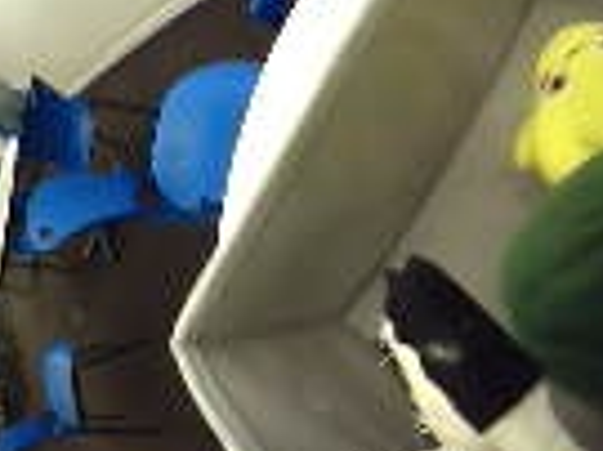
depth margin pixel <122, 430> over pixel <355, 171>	1.24m.
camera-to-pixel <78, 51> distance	2.34m.
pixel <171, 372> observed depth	1.62m.
